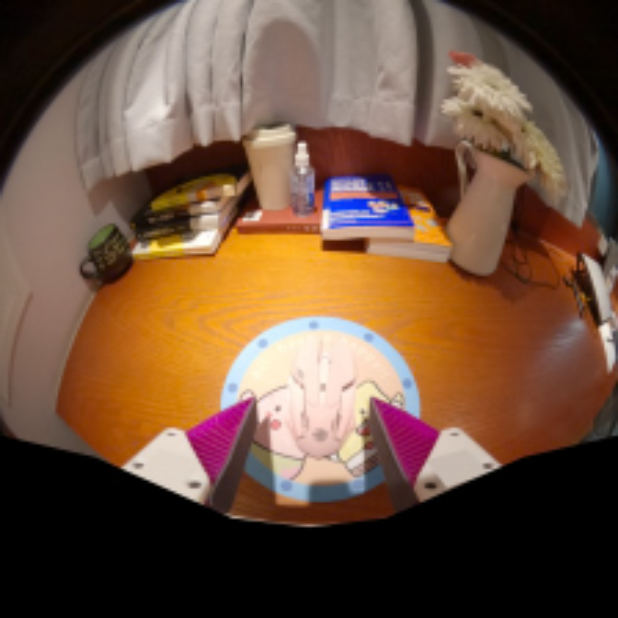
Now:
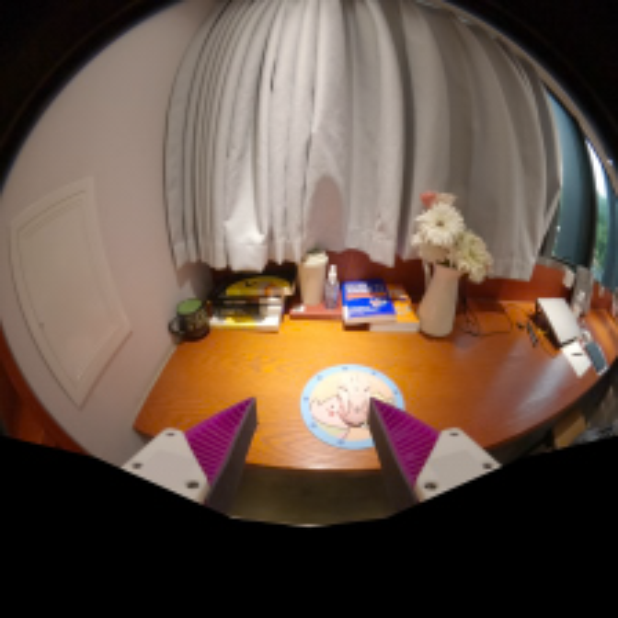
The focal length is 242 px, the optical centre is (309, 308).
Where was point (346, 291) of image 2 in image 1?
[330, 188]
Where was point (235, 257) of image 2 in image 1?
[135, 150]
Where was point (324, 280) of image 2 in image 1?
[290, 167]
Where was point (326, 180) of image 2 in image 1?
[283, 26]
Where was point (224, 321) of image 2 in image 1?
[148, 247]
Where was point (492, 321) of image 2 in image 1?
[540, 266]
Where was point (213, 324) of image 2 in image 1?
[136, 254]
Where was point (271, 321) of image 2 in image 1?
[205, 238]
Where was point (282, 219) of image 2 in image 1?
[205, 80]
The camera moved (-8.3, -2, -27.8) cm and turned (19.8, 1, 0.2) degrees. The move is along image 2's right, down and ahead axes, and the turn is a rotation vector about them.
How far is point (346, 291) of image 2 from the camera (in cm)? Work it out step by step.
Match in image 1: (330, 188)
Lens distortion: too large to triangulate
Estimated depth ≈ 76.9 cm
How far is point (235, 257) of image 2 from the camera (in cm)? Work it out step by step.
Match in image 1: (135, 150)
Lens distortion: too large to triangulate
Estimated depth ≈ 55.8 cm
